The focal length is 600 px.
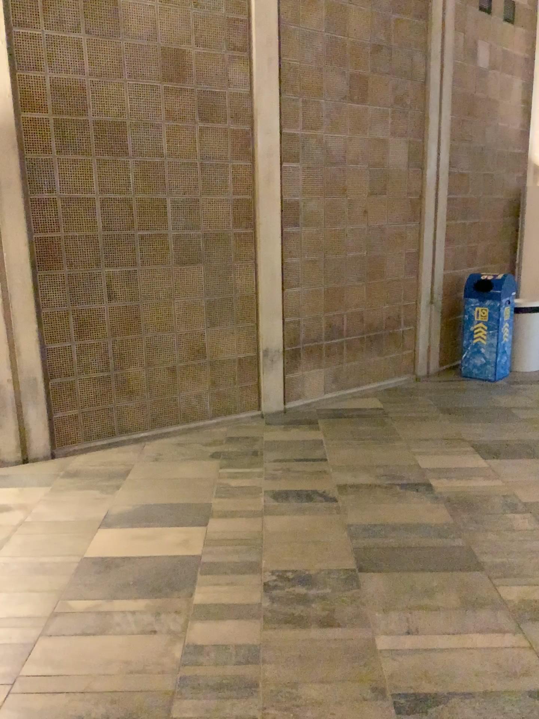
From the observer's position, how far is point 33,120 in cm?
383

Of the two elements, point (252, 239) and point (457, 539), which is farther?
point (252, 239)

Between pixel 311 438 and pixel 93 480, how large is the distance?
1632 mm

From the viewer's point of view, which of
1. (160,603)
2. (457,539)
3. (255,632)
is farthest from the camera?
(457,539)

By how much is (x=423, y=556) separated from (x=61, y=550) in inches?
72.1

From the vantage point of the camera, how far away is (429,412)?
4992mm

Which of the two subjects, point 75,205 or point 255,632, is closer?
point 255,632

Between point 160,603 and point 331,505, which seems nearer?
point 160,603

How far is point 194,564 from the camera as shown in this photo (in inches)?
115

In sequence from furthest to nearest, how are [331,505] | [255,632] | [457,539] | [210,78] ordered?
1. [210,78]
2. [331,505]
3. [457,539]
4. [255,632]

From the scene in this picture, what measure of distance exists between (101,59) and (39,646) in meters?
3.52

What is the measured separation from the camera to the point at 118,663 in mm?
2268

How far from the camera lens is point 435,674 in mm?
2178

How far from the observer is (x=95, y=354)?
4.33 meters

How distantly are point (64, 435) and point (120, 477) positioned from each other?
27.6 inches

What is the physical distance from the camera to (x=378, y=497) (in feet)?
11.7

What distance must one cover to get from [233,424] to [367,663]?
9.09 ft

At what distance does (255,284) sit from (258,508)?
201 centimetres

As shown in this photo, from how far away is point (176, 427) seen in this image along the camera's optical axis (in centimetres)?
475

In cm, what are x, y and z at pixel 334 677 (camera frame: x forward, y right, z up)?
(217, 24, -119)

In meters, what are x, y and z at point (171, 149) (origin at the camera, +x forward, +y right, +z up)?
(4.31, -0.70, 1.47)

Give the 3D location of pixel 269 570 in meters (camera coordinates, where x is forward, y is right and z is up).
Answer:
(2.86, 0.01, -1.05)

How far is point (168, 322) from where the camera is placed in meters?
4.56
